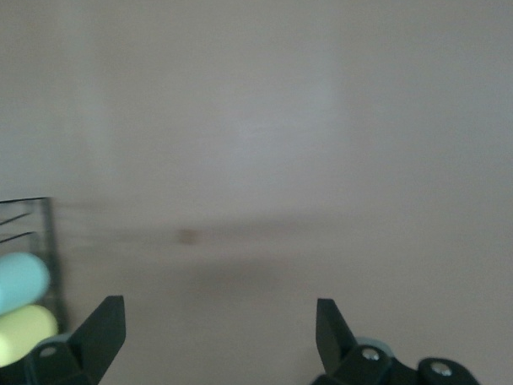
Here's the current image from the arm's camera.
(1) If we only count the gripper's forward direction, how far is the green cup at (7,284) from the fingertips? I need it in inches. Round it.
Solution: around 9 in
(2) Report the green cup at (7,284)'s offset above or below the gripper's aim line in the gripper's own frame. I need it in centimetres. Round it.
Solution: 8 cm down
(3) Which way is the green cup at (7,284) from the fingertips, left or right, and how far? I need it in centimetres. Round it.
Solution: 27 cm left
